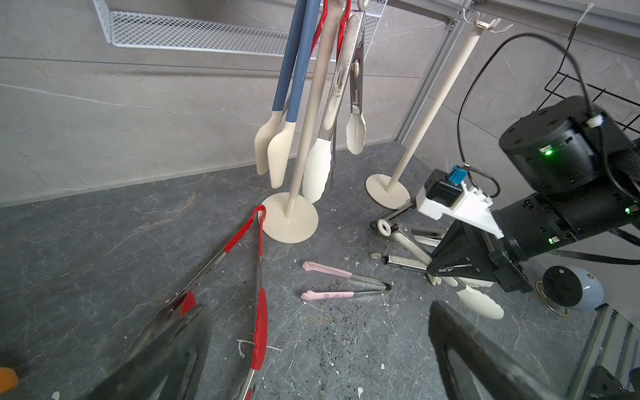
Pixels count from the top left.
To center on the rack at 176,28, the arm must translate left.
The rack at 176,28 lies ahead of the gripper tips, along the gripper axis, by 35.1 cm.
